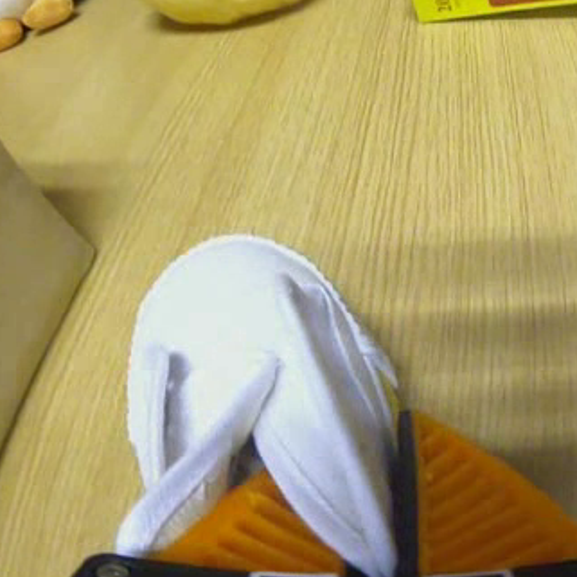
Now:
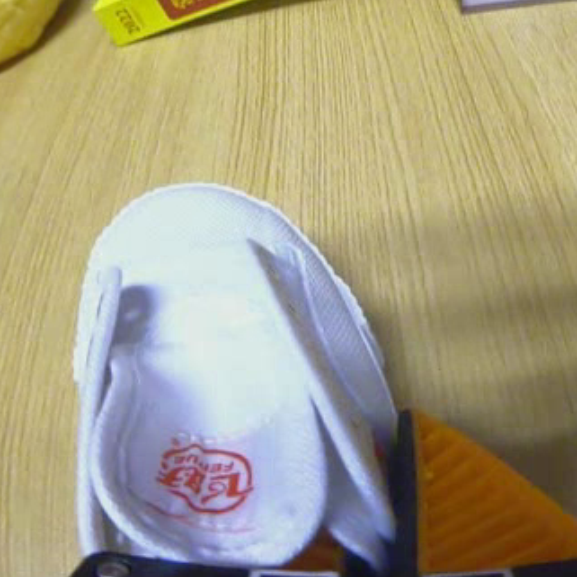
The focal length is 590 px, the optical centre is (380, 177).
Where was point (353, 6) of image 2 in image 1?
out of view
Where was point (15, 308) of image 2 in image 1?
[352, 313]
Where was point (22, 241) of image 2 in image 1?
[349, 230]
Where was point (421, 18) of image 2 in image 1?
out of view
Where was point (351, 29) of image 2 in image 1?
out of view
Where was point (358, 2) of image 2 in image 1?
out of view
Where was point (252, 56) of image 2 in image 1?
out of view
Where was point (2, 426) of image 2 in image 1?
hidden
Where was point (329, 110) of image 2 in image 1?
out of view
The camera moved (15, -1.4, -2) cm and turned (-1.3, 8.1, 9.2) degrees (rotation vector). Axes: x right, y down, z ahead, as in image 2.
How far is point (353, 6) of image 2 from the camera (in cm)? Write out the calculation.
Same point in image 1: out of view, so can't triangulate
Estimated depth ≈ 38.2 cm
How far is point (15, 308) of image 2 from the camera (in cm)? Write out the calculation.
Same point in image 1: (352, 313)
Lens distortion: too large to triangulate
Estimated depth ≈ 25.0 cm
